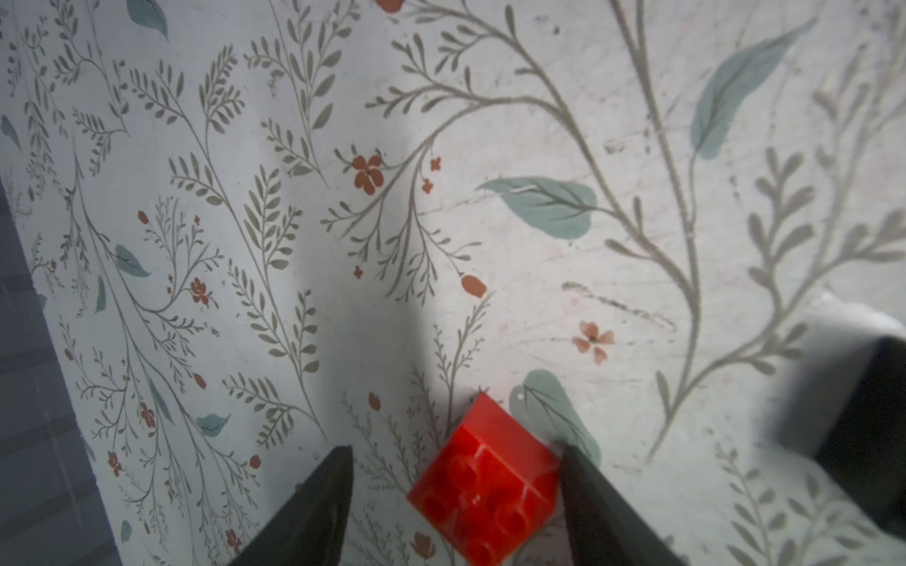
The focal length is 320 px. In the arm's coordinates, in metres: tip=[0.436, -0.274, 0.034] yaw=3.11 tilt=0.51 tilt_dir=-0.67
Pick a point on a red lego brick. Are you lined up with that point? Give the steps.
Red lego brick: pixel (486, 495)
Going straight down, the gripper lands at: (452, 460)
Gap right in the image: about 0.012 m
Gap up in the image: about -0.004 m
Image right, in the arm's axes = (cos(yaw), sin(yaw)) = (cos(3.11), sin(3.11)) = (-1.000, 0.032)
Image up, in the arm's axes = (-sin(yaw), cos(yaw)) = (-0.032, -1.000)
Move = gap right * image right + gap up * image up = 0.012 * (-1.000, 0.032) + (-0.004) * (-0.032, -1.000) = (-0.012, 0.004) m
Target = tip + move = (0.436, -0.274) + (-0.012, 0.004) = (0.424, -0.270) m
Length of the move = sqrt((-0.012)^2 + 0.004^2) = 0.013 m
Lined up (within 0.02 m)? 0.013 < 0.02, so yes
